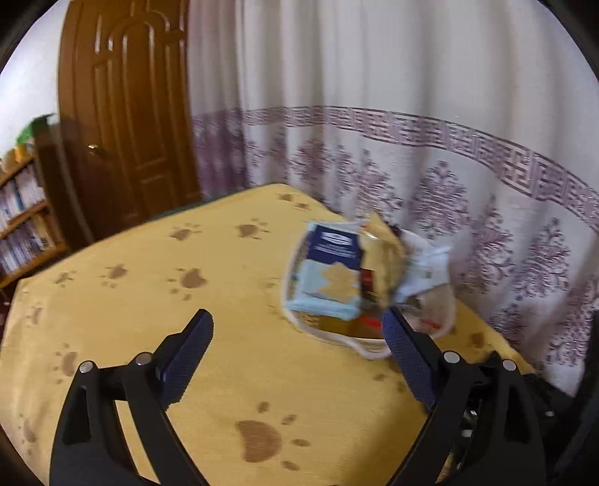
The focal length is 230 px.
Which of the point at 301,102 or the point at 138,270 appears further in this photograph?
the point at 301,102

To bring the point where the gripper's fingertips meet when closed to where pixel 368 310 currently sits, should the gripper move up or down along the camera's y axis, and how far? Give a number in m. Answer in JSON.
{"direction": "down", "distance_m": 0.026}

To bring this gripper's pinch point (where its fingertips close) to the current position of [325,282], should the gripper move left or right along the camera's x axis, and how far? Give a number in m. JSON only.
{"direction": "right", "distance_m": 0.024}

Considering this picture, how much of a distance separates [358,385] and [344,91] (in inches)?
18.87

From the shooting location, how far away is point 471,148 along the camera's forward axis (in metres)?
0.255

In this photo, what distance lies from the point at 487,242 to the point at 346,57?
0.392 metres

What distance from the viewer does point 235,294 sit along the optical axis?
29.1 cm

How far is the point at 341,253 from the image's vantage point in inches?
8.94

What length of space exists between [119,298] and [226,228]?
234 mm

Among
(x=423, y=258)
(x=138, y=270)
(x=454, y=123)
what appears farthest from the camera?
(x=138, y=270)

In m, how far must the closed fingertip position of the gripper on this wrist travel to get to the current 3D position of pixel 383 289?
0.101

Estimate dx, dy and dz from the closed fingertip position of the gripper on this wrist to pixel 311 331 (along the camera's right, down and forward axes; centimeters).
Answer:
(1.1, 3.0, 3.7)

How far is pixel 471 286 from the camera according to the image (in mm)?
244

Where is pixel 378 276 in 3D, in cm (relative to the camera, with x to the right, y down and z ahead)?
(7.0, 2.5, 19.0)

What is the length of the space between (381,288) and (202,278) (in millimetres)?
246

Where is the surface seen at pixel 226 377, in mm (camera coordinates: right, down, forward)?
(-72, 132, 198)

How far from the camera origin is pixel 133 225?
1.120 meters

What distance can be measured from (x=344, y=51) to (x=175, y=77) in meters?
1.064

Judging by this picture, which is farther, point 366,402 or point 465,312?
point 465,312

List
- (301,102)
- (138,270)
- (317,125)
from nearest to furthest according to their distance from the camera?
(138,270), (301,102), (317,125)

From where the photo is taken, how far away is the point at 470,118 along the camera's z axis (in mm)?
230

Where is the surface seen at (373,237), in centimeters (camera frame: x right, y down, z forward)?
(8.0, -1.0, 23.6)

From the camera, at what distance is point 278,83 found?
0.556m

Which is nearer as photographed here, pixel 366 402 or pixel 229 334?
pixel 366 402

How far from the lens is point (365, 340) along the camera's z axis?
0.520 ft

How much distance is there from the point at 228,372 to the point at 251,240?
23.1 centimetres

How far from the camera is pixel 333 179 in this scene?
59.1cm
